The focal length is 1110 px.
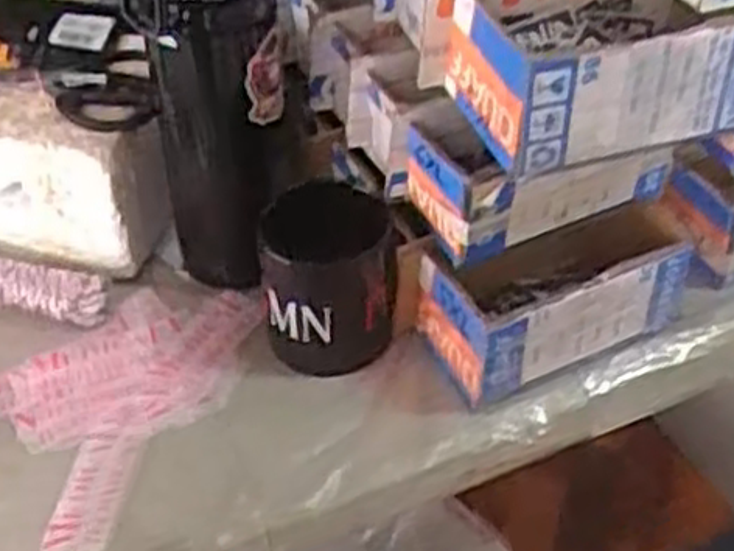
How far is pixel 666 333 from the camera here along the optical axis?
0.73 metres

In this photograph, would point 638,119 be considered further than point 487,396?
No

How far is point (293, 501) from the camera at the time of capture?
636 mm

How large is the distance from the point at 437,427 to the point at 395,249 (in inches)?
4.34

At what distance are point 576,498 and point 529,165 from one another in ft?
3.18

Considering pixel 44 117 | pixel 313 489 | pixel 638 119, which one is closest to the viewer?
pixel 638 119

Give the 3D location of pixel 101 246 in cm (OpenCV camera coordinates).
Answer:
(-17.6, -1.9, 74.9)

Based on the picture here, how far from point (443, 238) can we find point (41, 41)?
0.32 m

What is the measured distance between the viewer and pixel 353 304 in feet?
2.24

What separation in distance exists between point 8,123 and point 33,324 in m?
0.13

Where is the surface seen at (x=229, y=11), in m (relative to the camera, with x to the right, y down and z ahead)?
(-0.078, -0.149, 0.627)

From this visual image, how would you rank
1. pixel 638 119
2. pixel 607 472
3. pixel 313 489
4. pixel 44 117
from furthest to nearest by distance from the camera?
pixel 607 472
pixel 44 117
pixel 313 489
pixel 638 119

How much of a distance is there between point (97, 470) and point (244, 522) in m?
0.10

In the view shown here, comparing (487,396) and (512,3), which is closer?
(512,3)

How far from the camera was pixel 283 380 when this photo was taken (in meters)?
0.70

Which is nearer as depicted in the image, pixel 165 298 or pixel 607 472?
pixel 165 298

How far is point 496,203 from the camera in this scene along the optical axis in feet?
2.00

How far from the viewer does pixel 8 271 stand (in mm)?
739

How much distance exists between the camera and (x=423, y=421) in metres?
0.68

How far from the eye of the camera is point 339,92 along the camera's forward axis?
74.9cm

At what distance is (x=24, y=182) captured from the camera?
0.73 metres

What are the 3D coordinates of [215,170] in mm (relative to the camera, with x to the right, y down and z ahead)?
(-108, -75, 796)

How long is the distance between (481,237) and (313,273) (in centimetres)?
10.2
